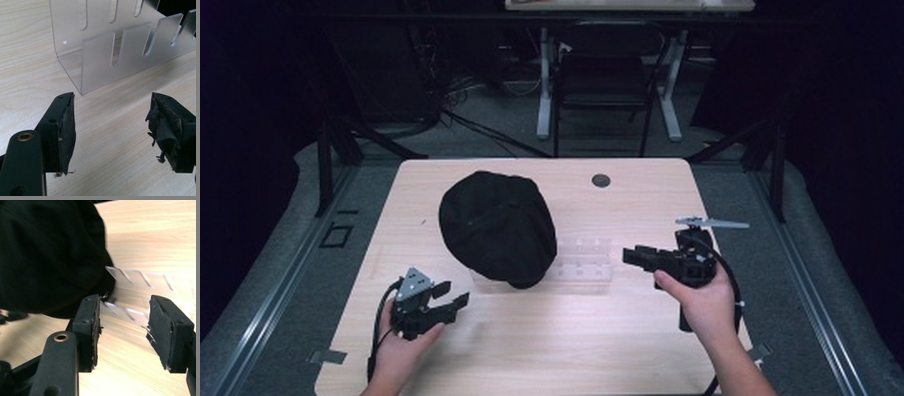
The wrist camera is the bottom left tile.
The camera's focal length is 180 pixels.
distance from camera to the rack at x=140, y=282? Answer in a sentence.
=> The depth of the rack at x=140, y=282 is 30.9 cm.
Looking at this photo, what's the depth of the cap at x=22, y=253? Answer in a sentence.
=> The distance between the lens and the cap at x=22, y=253 is 21.5 cm.
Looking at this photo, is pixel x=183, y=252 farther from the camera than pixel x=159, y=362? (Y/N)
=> Y
